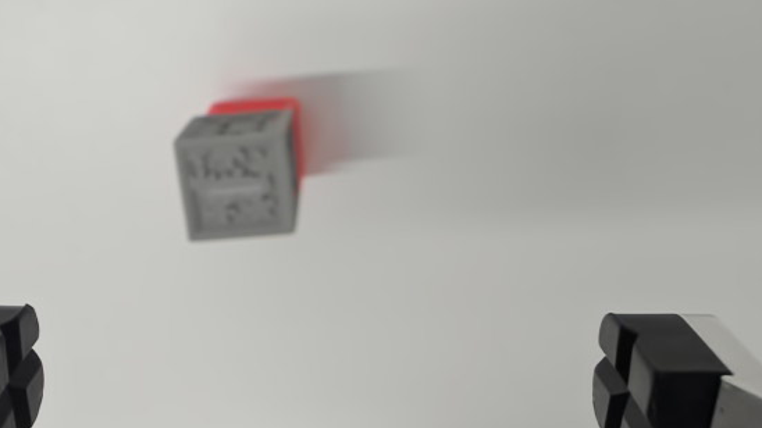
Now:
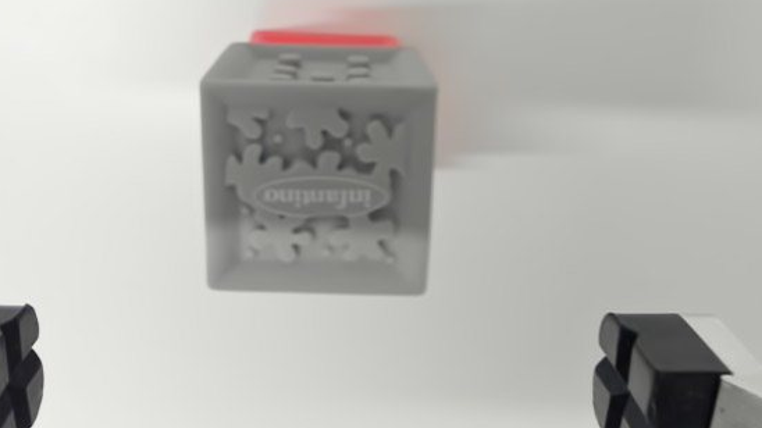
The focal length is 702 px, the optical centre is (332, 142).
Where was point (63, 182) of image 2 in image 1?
[107, 206]
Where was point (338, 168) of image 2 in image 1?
[243, 176]
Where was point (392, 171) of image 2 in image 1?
[269, 174]
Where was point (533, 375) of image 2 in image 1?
[412, 298]
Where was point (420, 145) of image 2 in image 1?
[281, 160]
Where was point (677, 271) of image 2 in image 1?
[488, 222]
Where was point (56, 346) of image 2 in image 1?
[112, 310]
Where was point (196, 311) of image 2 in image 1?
[197, 279]
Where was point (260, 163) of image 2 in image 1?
[205, 177]
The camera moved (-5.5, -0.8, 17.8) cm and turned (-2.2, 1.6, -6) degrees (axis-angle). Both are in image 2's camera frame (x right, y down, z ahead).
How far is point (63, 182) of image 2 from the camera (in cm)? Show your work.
In image 1: (107, 206)
Lens distortion: small
With the camera's turn undone = (107, 206) rotated by (2.2, -1.6, 6) degrees = (82, 154)
Disparity in y = 154 - 182 = -28 px
Pixels from centre = 154 - 142 = 12 px
Depth = (focal length * move down - pixels from centre * move ahead) / disparity = (702 * (-0.8) - 12 * 17.8) / (-28) = (-561.6 - 213.6) / (-28) = -775.2 / (-28) = 27.7 cm
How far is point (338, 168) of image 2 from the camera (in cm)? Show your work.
In image 1: (243, 176)
Lens distortion: small
With the camera's turn undone = (243, 176) rotated by (2.2, -1.6, 6) degrees = (221, 139)
Disparity in x = 221 - 338 = -117 px
Pixels from centre = 221 - 332 = -111 px
Depth = (focal length * move right - pixels from centre * move ahead) / disparity = (702 * (-5.5) - (-111) * 17.8) / (-117) = (-3861 - (-1975.8)) / (-117) = -1885.2 / (-117) = 16.1 cm
